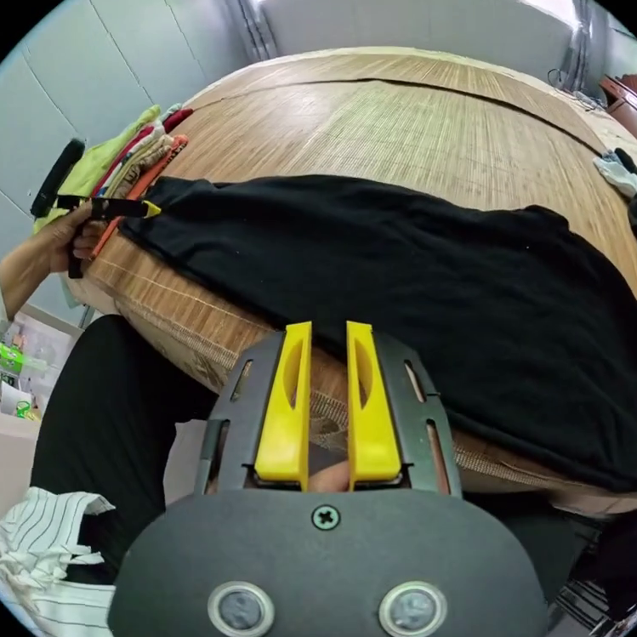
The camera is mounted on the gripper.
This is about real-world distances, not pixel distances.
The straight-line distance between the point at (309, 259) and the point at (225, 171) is 0.358 m.
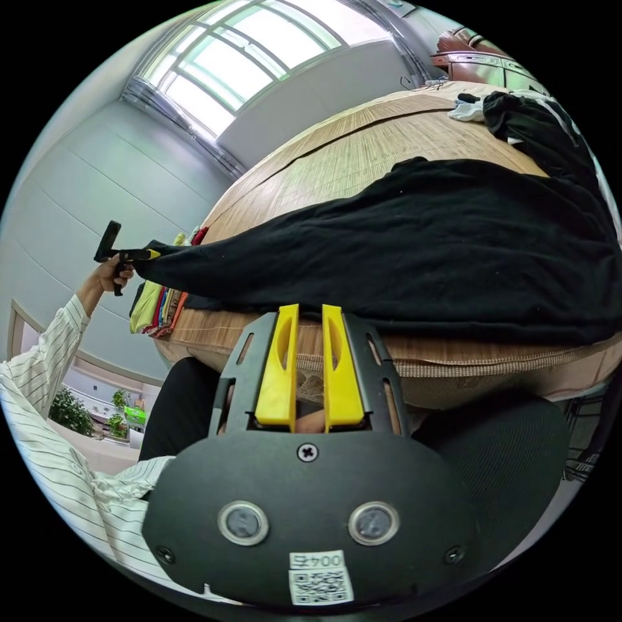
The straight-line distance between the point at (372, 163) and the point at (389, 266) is 0.357 m.
